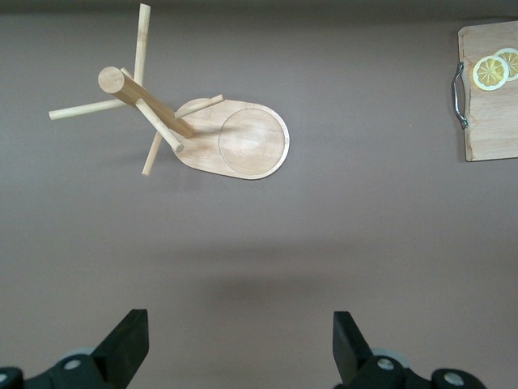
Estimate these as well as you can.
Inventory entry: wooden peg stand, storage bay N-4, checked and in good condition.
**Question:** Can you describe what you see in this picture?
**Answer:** A wooden stand with pegs and an oval base lies on a plain grey surface, with lemon slices on a wooden board at the right and two black gripper fingers at the bottom.

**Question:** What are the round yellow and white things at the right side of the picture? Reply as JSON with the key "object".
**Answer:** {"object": "lemon slices"}

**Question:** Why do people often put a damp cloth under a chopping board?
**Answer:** It keeps the board from sliding around while they cut.

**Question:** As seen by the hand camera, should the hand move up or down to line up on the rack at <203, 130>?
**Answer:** Up

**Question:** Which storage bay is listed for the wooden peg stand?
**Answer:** Bay N-4.

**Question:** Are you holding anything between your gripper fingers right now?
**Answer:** No, there is nothing between my gripper fingers.

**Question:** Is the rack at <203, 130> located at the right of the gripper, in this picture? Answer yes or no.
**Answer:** No

